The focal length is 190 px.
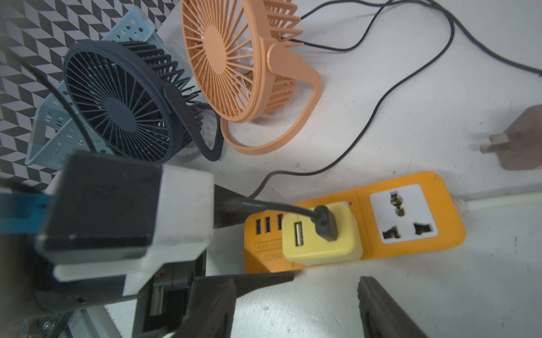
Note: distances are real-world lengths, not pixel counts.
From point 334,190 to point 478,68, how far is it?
0.559 feet

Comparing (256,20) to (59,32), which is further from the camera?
(59,32)

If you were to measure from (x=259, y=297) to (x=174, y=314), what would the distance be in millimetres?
127

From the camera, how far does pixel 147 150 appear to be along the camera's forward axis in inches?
8.92

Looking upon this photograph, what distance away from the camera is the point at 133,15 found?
34.0 cm

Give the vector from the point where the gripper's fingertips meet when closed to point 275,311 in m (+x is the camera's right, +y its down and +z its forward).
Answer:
(-0.010, 0.060, 0.070)

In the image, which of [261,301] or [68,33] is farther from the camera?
[68,33]

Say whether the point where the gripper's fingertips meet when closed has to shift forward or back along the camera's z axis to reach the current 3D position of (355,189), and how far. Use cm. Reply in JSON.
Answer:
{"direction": "forward", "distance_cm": 5.0}

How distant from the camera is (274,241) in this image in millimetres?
155

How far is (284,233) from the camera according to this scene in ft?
0.417

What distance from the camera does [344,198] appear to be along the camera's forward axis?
0.146 metres

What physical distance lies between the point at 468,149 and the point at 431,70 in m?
0.087

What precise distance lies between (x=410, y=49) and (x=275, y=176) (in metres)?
0.199

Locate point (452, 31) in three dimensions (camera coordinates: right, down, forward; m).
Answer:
(0.179, -0.141, 0.197)

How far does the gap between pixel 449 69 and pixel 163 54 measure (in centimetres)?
29.9

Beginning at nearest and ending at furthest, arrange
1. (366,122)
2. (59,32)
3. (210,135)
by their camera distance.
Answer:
(366,122) → (210,135) → (59,32)

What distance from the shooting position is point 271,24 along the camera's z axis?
0.539ft

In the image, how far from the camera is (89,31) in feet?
1.535

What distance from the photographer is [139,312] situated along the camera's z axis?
0.126 meters

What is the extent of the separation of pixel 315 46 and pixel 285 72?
5.12 inches

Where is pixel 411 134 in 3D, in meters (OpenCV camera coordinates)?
(0.121, -0.036, 0.176)

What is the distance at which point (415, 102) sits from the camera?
18.5 centimetres

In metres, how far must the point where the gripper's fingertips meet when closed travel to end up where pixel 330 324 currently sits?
0.085

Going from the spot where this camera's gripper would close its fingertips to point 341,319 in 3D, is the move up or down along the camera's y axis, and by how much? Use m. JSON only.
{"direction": "down", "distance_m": 0.053}

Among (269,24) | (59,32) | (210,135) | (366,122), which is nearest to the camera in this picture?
(269,24)

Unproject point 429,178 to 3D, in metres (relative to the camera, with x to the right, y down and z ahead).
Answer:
(0.100, 0.002, 0.128)
